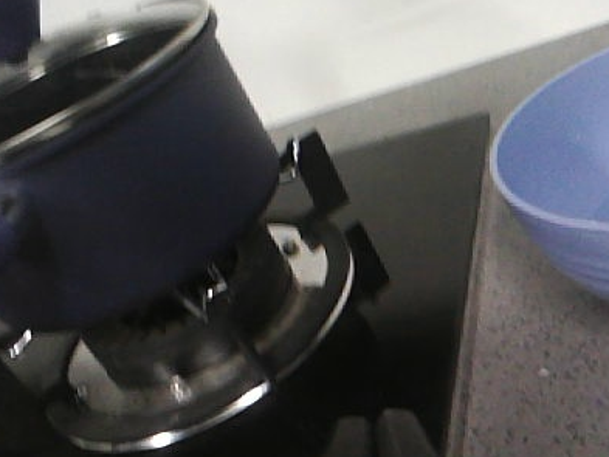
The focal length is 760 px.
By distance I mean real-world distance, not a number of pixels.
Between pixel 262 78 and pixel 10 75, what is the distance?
303mm

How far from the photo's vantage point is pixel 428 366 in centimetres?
32.0

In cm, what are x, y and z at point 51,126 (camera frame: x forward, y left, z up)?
(29.4, 9.2, 3.7)

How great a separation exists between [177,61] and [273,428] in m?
0.159

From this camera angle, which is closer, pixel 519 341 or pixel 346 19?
pixel 519 341

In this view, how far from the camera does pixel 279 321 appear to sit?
37.9 cm

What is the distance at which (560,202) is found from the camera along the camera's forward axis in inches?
12.76

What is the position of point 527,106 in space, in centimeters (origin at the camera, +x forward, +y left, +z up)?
(32.1, -9.6, 5.3)

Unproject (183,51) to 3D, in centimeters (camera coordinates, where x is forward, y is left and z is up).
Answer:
(32.1, 4.9, 7.2)

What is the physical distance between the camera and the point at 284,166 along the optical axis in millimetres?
417

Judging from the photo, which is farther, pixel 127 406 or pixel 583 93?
pixel 127 406

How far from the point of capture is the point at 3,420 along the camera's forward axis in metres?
0.387

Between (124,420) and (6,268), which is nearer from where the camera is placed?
(6,268)

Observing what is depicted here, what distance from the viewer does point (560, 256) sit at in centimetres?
26.2

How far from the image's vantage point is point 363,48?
610 millimetres

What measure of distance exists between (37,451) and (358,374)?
6.91 inches

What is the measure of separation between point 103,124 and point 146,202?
3.5 cm

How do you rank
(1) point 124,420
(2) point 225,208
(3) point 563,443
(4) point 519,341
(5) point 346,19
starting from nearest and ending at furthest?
(3) point 563,443 < (4) point 519,341 < (2) point 225,208 < (1) point 124,420 < (5) point 346,19

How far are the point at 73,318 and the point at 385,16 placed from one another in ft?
1.193

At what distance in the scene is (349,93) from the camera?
24.93 inches

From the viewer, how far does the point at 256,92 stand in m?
0.648

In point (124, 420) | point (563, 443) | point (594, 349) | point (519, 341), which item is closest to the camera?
point (563, 443)

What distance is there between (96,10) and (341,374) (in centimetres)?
41.5
